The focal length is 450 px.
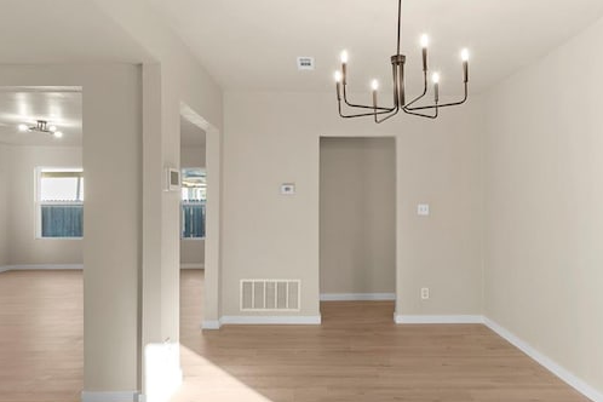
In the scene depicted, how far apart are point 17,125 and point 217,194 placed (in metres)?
4.30

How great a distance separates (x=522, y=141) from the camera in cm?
396

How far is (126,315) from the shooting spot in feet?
9.93

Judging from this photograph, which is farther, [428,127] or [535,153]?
[428,127]

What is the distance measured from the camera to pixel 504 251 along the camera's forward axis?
4366 mm

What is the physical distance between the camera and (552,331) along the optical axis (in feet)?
11.4

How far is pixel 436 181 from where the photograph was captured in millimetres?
4959

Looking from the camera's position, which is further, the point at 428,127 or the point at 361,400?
the point at 428,127

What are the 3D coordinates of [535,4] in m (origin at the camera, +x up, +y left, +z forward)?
(1.18, -1.41, 2.65)

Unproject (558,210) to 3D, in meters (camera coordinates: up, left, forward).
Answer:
(-0.07, -1.97, 3.37)

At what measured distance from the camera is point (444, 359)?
3.77 metres

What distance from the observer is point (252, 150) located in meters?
4.99

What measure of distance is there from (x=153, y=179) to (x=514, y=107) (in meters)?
3.24

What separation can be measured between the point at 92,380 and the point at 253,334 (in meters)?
1.79

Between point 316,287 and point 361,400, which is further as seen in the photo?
point 316,287

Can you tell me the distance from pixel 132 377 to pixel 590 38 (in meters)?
3.79

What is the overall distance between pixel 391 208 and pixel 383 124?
1655mm

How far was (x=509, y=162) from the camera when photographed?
4.24 metres

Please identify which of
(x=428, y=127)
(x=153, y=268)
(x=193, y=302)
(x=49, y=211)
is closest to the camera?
(x=153, y=268)

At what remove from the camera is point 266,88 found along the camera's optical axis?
4.86 meters

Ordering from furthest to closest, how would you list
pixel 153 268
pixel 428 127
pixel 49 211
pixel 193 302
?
pixel 49 211, pixel 193 302, pixel 428 127, pixel 153 268

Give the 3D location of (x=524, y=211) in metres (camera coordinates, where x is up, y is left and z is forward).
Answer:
(-0.09, -1.99, 3.93)

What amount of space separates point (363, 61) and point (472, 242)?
242 centimetres
